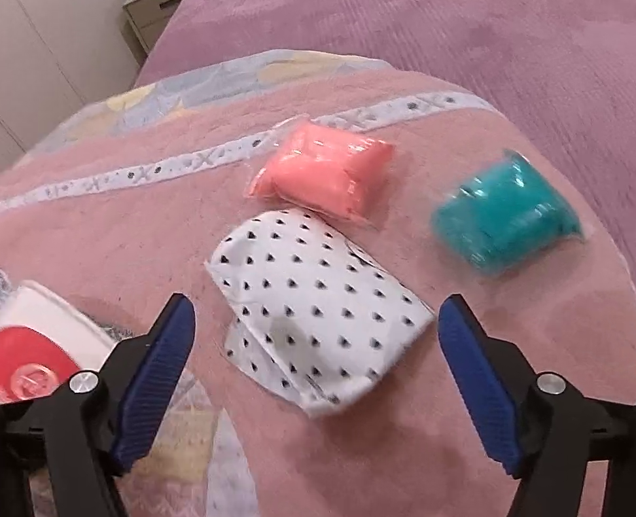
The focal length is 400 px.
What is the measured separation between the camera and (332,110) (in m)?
0.22

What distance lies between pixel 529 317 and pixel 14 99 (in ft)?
5.09

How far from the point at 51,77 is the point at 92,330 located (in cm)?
159.3

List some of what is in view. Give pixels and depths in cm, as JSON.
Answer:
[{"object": "teal packet", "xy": [508, 219], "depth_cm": 14.0}, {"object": "white heart-dotted paper bag", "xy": [321, 320], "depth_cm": 13.7}, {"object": "purple bed", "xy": [485, 6], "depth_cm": 59.1}, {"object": "pink packet", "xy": [328, 173], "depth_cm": 17.5}]

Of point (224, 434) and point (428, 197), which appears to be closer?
point (224, 434)

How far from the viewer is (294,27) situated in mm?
690

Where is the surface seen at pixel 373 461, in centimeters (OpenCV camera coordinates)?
(2.0, 7.6, 13.5)

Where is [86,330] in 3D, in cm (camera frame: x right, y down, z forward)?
(-10.5, 3.6, 16.1)

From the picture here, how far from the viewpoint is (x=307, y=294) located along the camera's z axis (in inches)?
5.56

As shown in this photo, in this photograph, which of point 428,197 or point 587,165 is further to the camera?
point 587,165

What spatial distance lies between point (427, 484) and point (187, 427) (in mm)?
100

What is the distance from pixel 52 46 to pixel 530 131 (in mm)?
1685

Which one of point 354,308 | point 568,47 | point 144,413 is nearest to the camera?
point 144,413

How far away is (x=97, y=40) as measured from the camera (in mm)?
1491

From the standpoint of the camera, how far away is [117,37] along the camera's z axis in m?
1.65

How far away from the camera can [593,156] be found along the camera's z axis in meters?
0.38

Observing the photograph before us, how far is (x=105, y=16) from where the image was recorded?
1535mm

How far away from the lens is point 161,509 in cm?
14.1
